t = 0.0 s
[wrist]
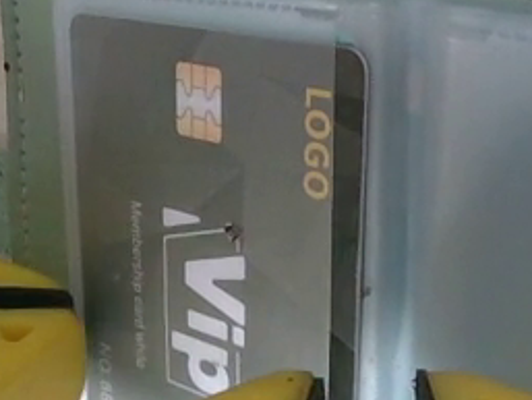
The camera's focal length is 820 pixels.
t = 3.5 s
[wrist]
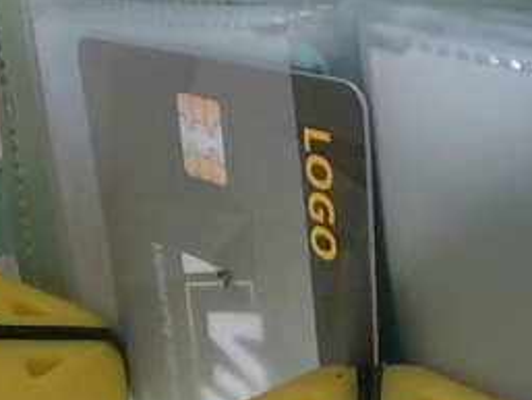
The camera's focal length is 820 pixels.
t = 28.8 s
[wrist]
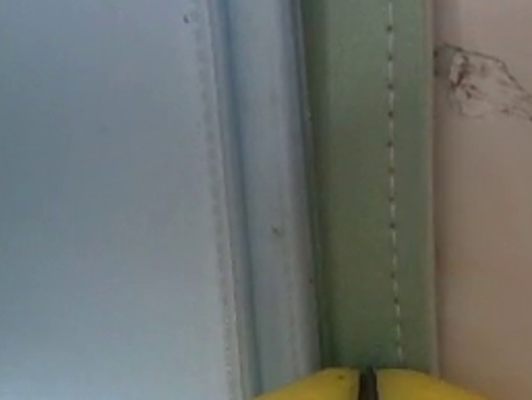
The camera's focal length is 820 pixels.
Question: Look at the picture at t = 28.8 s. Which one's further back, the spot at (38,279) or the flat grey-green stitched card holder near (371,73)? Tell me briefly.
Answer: The spot at (38,279) sits farther back.

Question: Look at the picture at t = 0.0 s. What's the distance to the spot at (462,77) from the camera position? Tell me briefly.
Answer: Around 9.2 centimetres.

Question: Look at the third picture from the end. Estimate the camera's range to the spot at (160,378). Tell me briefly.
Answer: It's about 13.9 centimetres away.

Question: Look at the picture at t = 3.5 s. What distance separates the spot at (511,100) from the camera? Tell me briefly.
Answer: About 7.2 centimetres from the camera.

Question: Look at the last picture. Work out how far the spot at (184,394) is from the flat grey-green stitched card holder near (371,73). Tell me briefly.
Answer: I get 4.3 centimetres.

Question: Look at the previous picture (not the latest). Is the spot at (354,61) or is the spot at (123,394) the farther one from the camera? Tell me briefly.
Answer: The farther one is the spot at (123,394).

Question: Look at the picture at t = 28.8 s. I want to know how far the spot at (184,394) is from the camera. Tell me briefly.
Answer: Depth: 9.9 centimetres.

